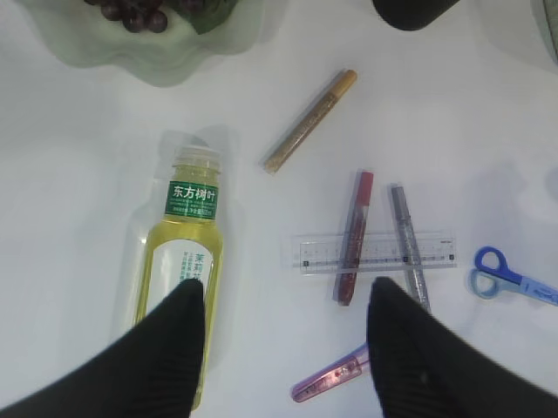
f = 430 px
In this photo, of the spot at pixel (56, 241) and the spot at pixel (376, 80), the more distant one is the spot at pixel (376, 80).
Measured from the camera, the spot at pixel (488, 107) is 0.460m away.
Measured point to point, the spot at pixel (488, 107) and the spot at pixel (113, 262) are 0.404m apart.
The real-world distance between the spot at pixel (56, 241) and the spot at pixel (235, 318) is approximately 0.166m.
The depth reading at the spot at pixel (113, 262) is 0.367m.
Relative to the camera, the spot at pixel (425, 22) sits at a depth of 0.435m.
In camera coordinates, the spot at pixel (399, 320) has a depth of 0.093m.
